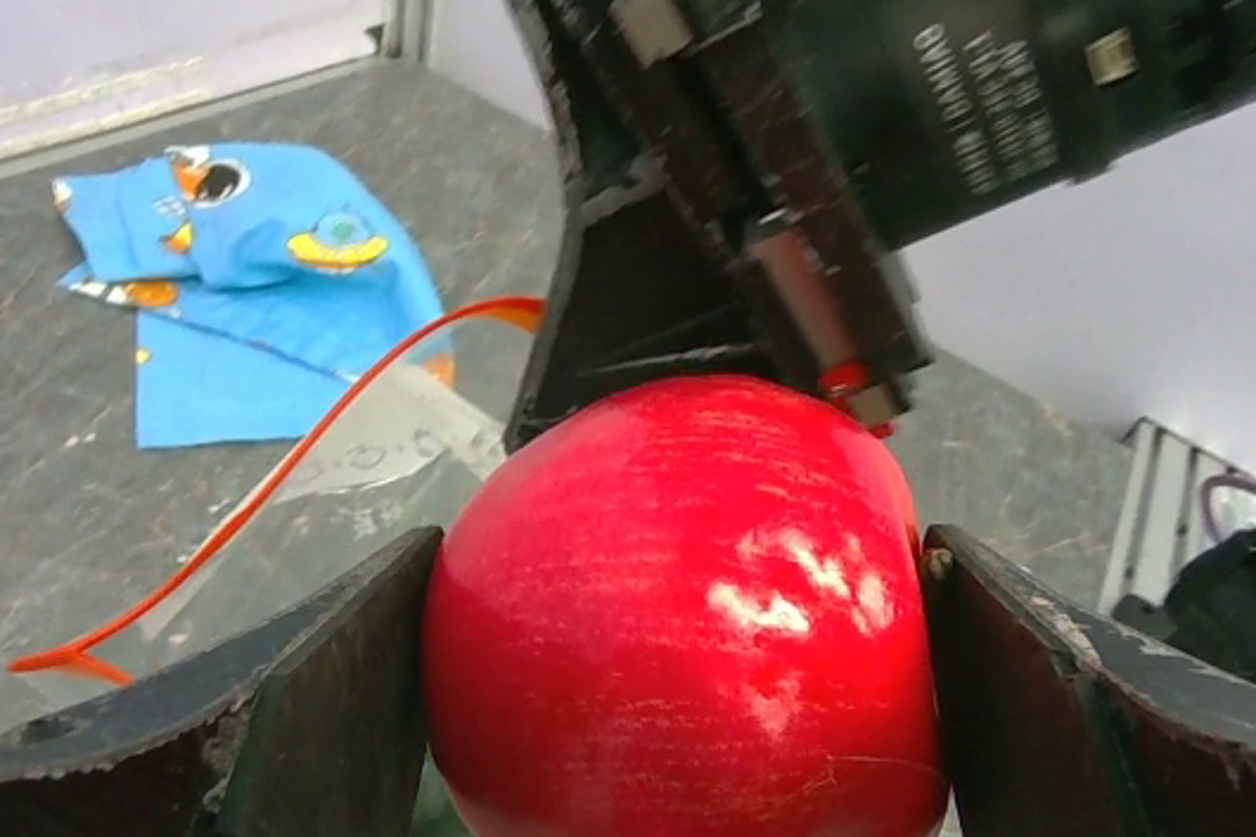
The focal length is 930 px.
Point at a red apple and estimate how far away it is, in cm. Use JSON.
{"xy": [681, 707], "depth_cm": 10.3}
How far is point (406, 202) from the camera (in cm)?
66.2
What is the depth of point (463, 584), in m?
0.118
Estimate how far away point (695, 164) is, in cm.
14.4
